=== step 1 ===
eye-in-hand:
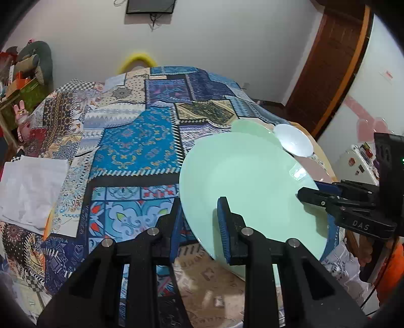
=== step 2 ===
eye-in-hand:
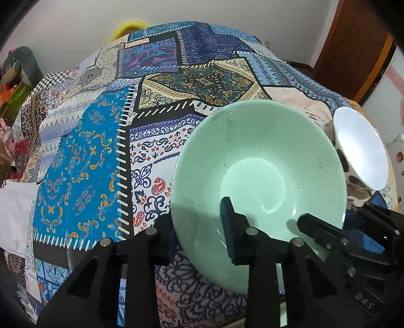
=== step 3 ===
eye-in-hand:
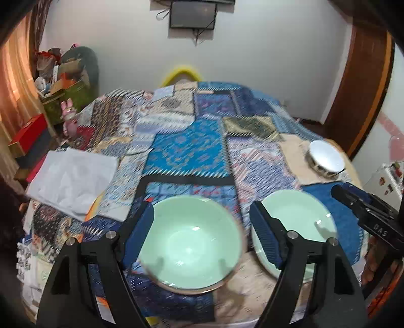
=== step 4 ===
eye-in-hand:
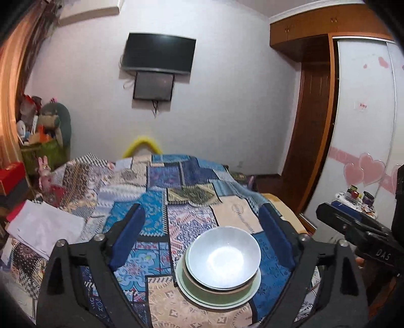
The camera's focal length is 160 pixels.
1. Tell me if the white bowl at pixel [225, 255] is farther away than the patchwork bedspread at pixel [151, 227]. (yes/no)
No
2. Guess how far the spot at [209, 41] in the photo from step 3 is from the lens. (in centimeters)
112.0
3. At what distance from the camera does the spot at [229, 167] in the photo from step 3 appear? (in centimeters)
38.0
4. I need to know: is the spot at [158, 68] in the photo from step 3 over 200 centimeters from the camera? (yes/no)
No
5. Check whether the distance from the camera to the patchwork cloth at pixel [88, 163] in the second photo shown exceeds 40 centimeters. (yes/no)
No
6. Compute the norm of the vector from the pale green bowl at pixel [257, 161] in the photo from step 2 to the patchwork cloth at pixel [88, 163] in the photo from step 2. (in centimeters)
20.1
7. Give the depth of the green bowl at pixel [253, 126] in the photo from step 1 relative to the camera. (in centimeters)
40.7
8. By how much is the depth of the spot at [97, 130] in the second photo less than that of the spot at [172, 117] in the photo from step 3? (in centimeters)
41.2
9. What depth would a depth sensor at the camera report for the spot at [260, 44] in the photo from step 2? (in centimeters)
42.0
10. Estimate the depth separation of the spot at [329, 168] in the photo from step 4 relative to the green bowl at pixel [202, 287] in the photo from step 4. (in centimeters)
85.8
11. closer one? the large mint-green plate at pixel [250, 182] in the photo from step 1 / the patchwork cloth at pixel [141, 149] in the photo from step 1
large mint-green plate
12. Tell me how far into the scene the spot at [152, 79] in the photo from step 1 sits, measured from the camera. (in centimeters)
63.8
